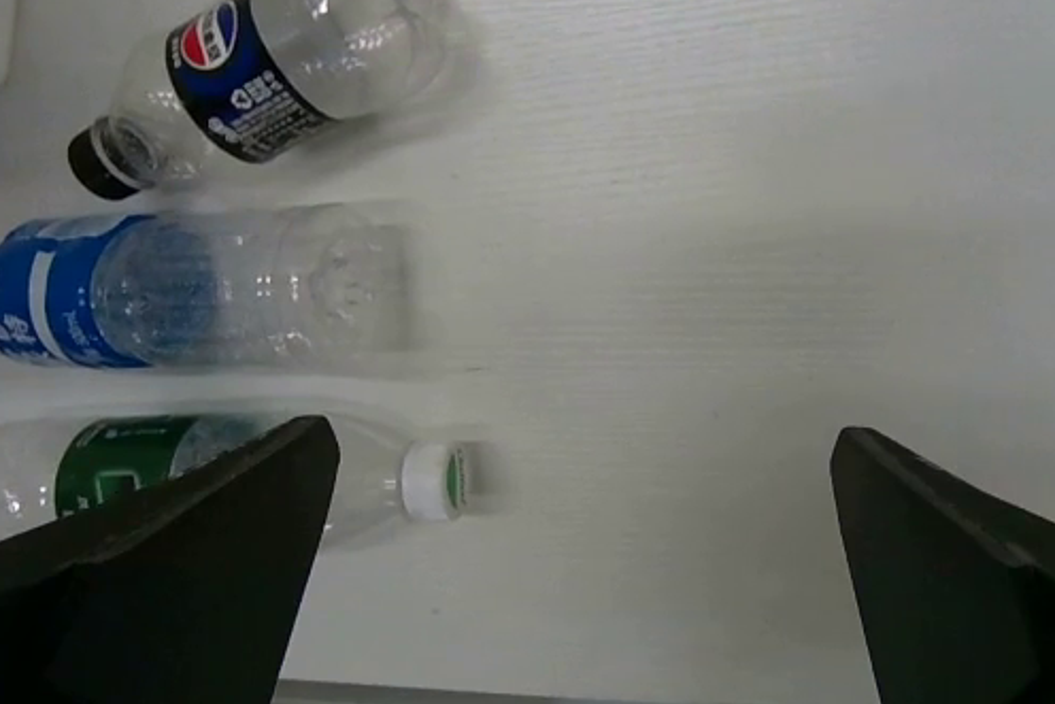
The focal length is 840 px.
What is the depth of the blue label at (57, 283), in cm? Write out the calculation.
Actual size ≈ 5.5 cm
Edges: (57, 222), (57, 360)
Size in pixels = 360 - 222 = 138 px
Depth = focal length × actual size / size in pixels = 840 × 5.5 / 138 = 33.5 cm
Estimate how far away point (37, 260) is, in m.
0.32
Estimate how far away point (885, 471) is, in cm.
12.0
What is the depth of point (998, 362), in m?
0.32
